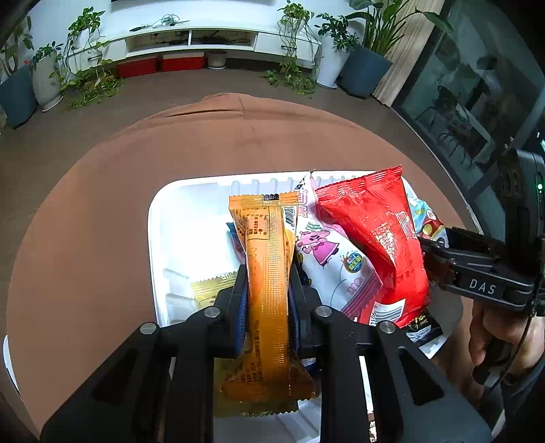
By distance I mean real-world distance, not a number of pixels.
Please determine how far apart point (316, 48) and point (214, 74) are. ~843 mm
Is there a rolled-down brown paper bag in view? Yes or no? No
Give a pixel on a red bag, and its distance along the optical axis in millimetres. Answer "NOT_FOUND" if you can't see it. (378, 239), 100 mm
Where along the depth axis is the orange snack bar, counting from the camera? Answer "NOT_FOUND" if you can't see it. ~90 mm
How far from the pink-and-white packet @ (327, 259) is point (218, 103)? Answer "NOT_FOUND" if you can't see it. ~226 mm
